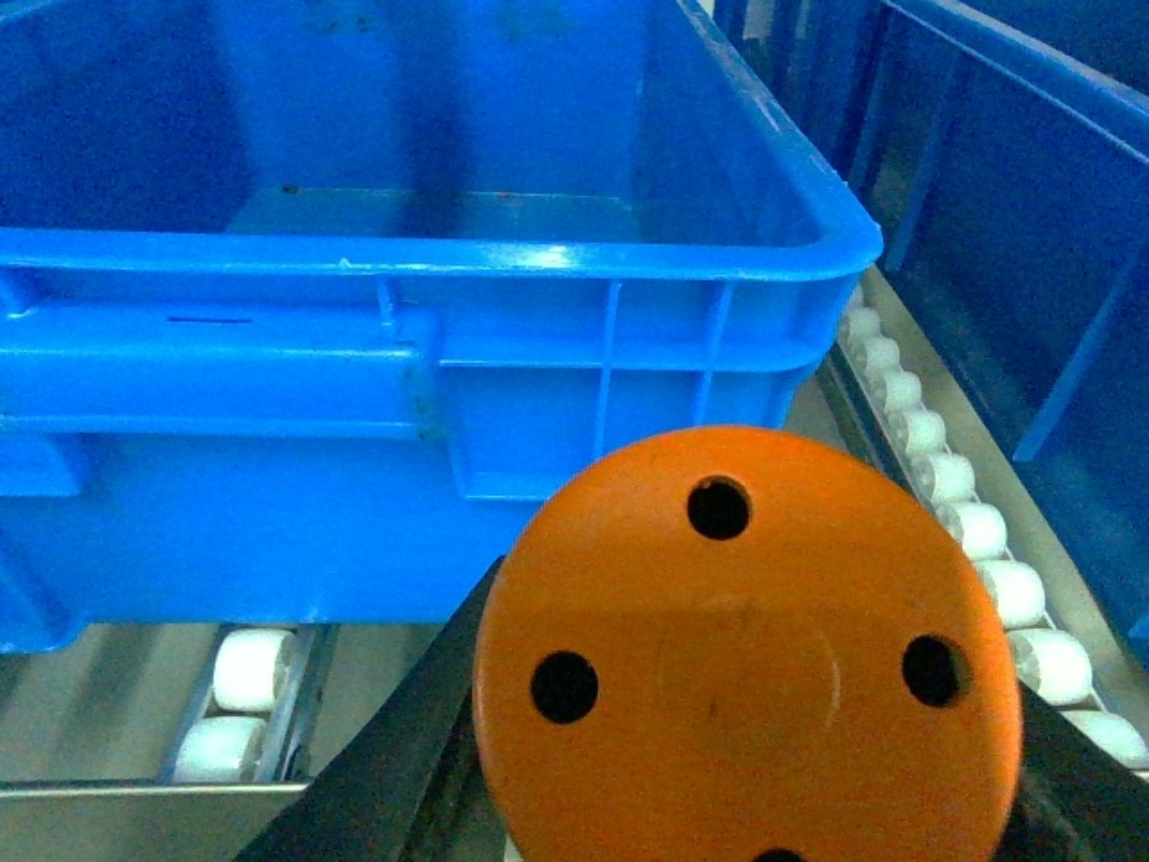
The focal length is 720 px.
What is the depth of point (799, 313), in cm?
16.8
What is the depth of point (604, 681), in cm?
6.3
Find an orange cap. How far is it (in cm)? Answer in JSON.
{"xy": [744, 627], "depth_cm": 6.3}
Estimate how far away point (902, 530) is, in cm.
6.5
